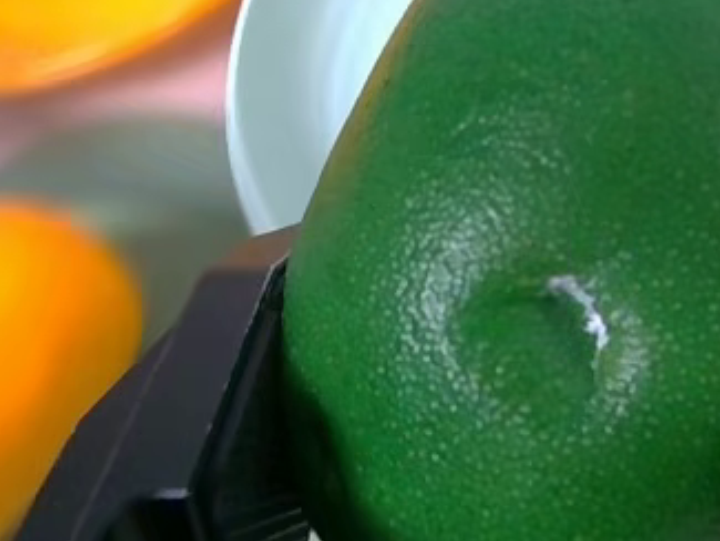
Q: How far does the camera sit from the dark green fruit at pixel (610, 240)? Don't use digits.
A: sixty-one millimetres
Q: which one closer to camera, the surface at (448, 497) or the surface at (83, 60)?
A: the surface at (448, 497)
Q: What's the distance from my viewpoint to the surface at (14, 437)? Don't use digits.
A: one hundred seventy-six millimetres
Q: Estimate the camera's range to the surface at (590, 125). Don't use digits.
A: sixty-two millimetres
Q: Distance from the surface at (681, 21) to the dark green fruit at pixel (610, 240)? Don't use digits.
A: nineteen millimetres
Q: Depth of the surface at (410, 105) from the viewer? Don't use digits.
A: seventy millimetres
